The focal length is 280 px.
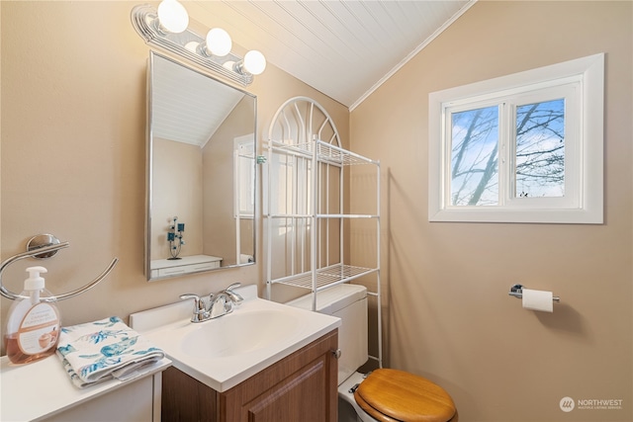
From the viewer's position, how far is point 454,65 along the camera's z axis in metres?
1.69

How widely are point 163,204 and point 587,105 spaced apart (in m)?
1.95

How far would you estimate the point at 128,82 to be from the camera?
37.6 inches

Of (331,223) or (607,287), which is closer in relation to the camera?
(607,287)

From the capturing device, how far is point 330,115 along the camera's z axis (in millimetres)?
1939

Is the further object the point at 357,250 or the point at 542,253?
the point at 357,250

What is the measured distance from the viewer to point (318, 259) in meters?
1.83

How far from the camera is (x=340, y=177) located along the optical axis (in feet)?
6.66

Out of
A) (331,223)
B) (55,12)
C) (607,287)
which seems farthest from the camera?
(331,223)

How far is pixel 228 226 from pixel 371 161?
3.27ft

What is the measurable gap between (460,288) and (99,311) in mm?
1723

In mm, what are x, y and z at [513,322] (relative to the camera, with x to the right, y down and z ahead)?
(1065, 603, 1522)

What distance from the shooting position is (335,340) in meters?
1.10

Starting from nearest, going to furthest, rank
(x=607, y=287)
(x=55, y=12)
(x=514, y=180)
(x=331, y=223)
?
(x=55, y=12), (x=607, y=287), (x=514, y=180), (x=331, y=223)

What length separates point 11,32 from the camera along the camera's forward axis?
0.74 metres

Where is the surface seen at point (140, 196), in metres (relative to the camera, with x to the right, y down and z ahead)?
(-0.61, -0.05, 0.98)

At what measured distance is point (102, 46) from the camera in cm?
89

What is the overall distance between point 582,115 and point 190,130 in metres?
1.86

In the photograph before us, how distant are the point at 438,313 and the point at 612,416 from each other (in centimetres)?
82

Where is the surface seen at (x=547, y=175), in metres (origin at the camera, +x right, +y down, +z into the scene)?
(1.24, -0.19, 1.51)

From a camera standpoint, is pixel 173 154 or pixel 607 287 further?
pixel 607 287

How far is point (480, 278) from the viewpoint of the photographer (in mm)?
1607

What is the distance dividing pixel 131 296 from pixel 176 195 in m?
0.39
